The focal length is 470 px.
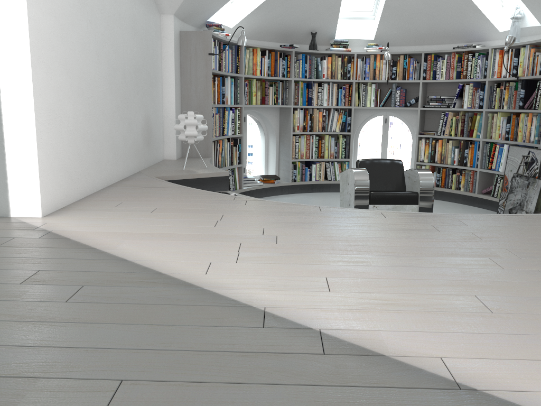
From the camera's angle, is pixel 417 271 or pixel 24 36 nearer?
pixel 417 271

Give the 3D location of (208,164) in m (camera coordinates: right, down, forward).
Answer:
(-0.62, -0.24, 4.65)

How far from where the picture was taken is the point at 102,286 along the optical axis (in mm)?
1550

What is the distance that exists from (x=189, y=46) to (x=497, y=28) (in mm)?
3892

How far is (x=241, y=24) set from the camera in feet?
19.8

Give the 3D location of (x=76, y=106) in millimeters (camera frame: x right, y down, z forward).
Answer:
(-1172, -497, 2827)

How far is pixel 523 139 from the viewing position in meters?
5.54

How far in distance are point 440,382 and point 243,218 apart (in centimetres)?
157

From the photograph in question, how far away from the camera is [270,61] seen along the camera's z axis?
21.0 ft

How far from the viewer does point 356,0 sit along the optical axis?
18.9 meters

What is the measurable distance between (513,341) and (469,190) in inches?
216

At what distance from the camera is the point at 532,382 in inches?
41.2

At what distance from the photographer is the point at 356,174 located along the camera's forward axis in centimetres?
470

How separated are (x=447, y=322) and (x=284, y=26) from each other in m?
5.75

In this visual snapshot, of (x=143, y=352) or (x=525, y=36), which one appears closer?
(x=143, y=352)

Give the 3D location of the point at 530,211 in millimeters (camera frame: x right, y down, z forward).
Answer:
(2857, 244, 5142)

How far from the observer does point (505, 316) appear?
1375mm

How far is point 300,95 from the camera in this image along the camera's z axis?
266 inches

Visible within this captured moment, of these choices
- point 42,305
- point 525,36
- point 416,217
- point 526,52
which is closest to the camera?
point 42,305

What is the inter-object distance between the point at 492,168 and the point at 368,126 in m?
25.7

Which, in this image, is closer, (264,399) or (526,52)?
(264,399)

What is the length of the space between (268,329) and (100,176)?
2328 mm

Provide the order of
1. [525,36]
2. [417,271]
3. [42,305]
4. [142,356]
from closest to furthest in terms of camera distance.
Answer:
1. [142,356]
2. [42,305]
3. [417,271]
4. [525,36]
